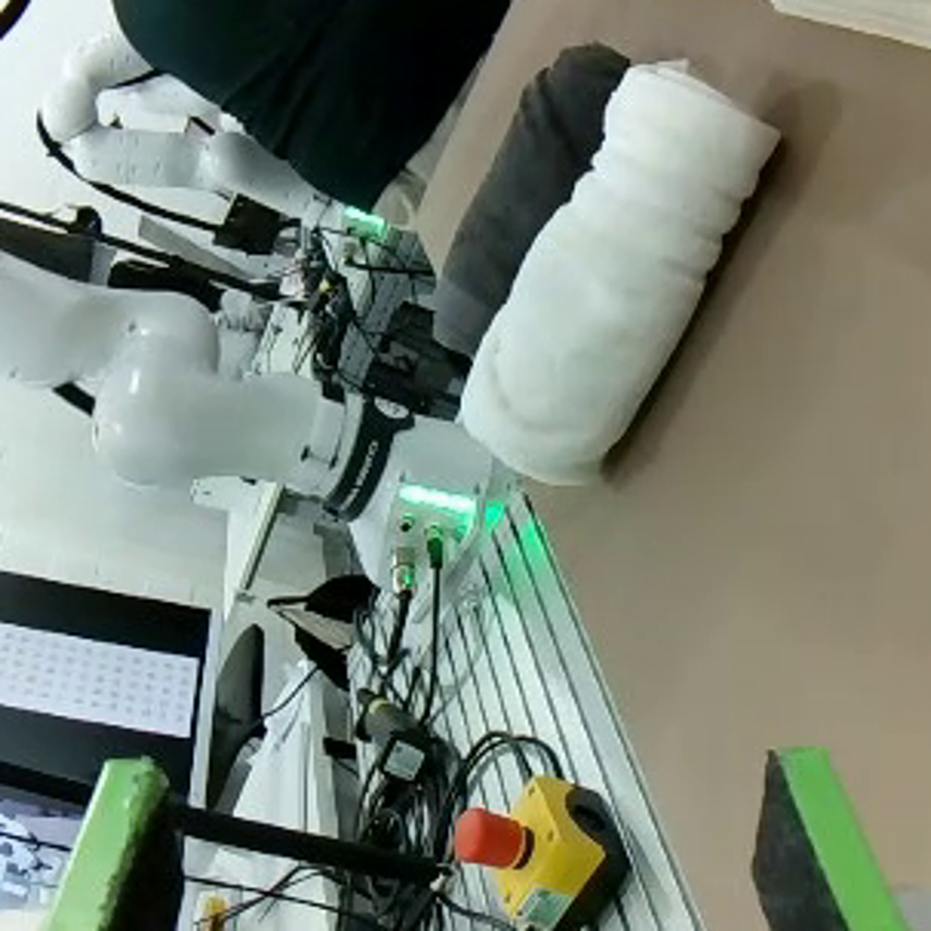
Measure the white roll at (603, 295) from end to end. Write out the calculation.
True size: about 20.6 cm
Edge pixels: (513, 464), (714, 91)
Size in pixels = sqrt((714 - 513)^2 + (464 - 91)^2) = 424 px
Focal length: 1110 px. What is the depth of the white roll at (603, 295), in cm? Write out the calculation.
Distance from the camera = focal length * true size / size in pixels = 1110 * 20.6 / 424 = 53.9 cm
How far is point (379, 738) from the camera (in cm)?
109.7
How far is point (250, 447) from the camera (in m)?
1.043
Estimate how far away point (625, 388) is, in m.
0.532
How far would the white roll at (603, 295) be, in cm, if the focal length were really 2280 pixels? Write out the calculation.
Distance from the camera = focal length * true size / size in pixels = 2280 * 20.6 / 424 = 110.8 cm
